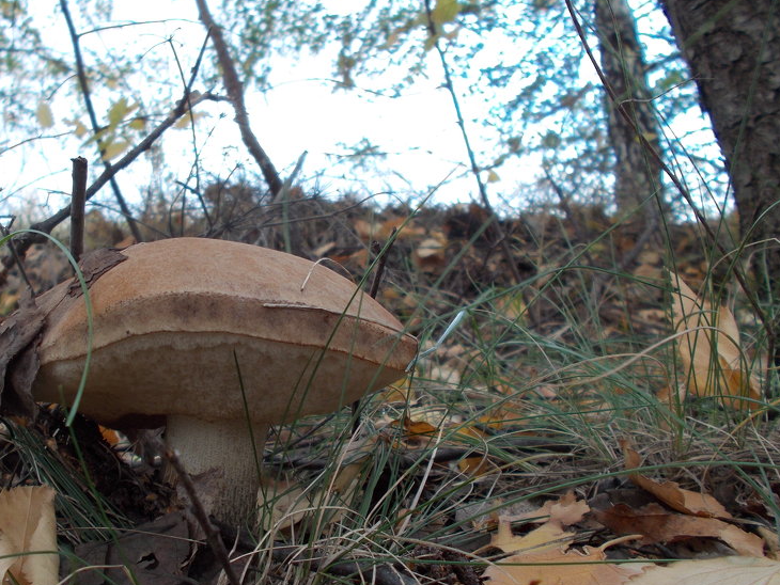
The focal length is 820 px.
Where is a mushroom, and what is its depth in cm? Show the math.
Position in the image: (216, 353)
Opposite edges: (39, 353), (415, 350)
Size in pixels = √((415 − 39)² + (353 − 350)²) = 376 px
Actual size ≈ 9.8 cm
Depth = focal length × actual size ÷ size in pixels = 820 × 9.8 ÷ 376 = 21.4 cm
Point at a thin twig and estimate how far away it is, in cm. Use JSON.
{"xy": [91, 192], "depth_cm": 33.8}
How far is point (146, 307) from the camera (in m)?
0.195
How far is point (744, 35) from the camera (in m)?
0.329
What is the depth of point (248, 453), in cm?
24.6
